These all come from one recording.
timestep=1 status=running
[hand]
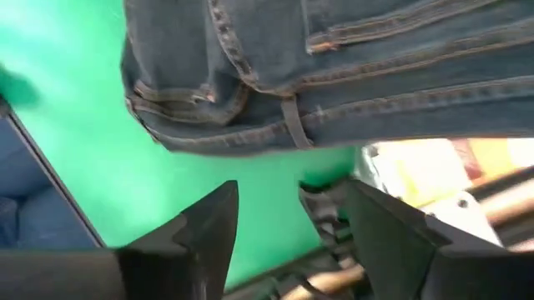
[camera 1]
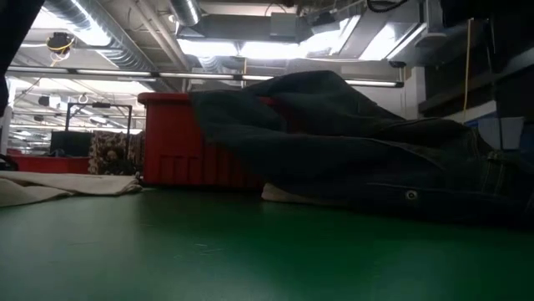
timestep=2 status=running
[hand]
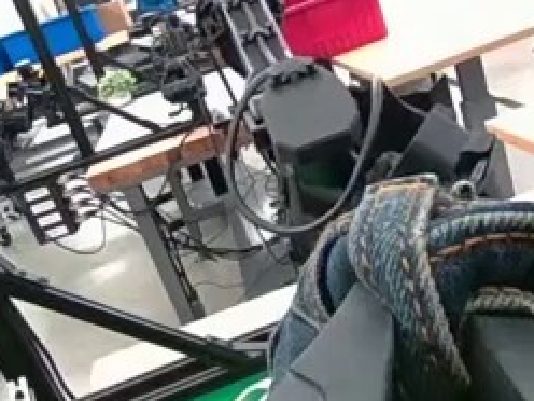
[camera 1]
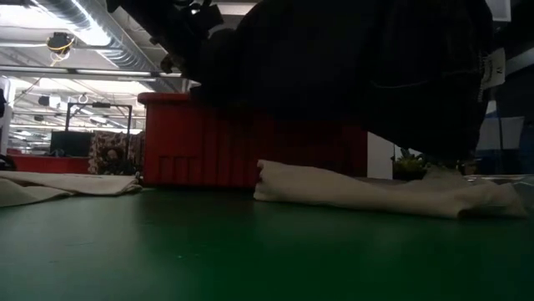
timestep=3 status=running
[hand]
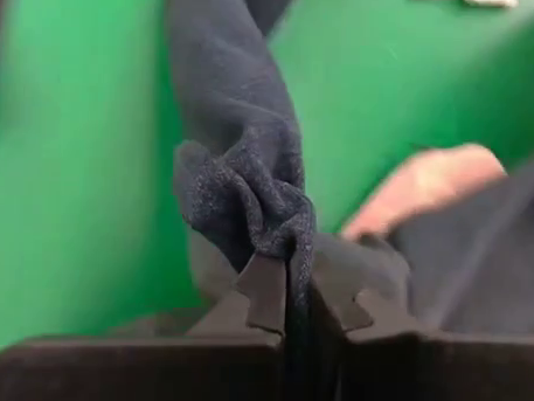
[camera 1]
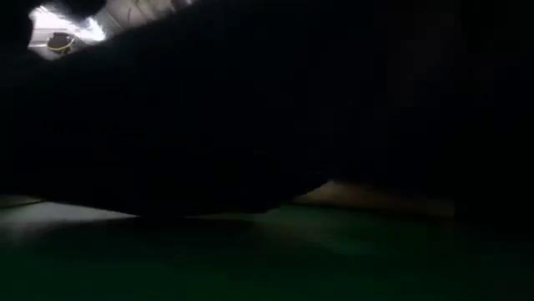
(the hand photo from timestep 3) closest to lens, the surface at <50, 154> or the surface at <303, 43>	The surface at <50, 154>
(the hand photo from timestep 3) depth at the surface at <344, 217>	37.4 centimeters
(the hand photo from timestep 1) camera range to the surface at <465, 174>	27.1 centimeters
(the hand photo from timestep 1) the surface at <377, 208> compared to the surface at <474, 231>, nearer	The surface at <377, 208>
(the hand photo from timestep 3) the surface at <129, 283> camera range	30.0 centimeters
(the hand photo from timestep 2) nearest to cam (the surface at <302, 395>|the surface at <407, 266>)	The surface at <302, 395>
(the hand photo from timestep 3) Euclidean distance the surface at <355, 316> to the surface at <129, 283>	27.2 centimeters
